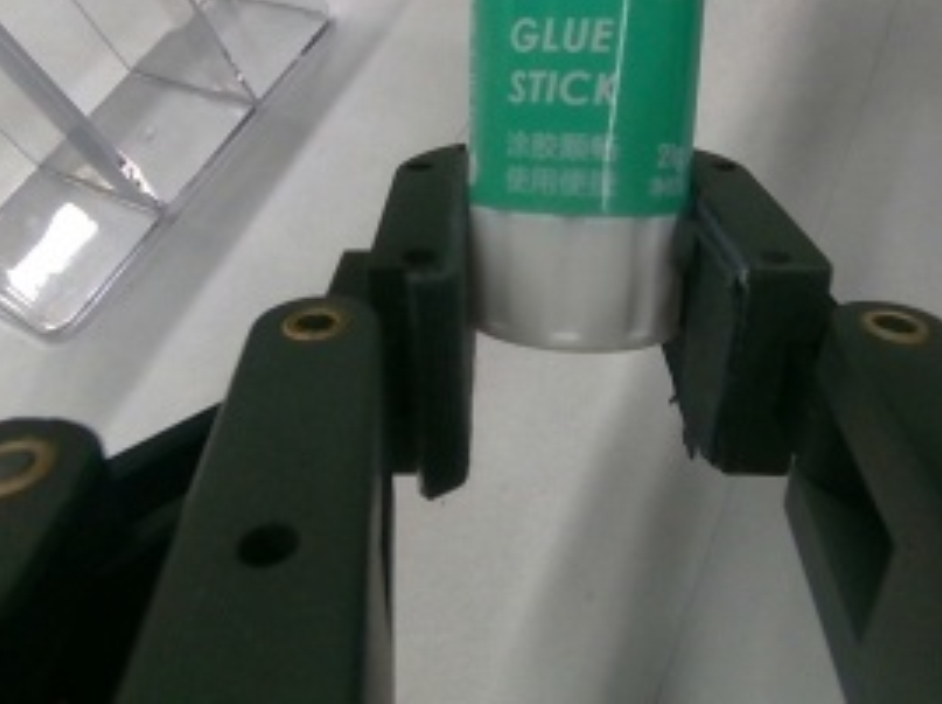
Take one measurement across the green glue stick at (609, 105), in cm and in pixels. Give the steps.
True size ≈ 2.6 cm
Endpoints: (475, 102), (695, 108)
Size in pixels = √((695 − 475)² + (108 − 102)²) = 220 px
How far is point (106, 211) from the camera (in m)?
0.200
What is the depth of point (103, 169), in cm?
18.8
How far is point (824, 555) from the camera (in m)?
0.076
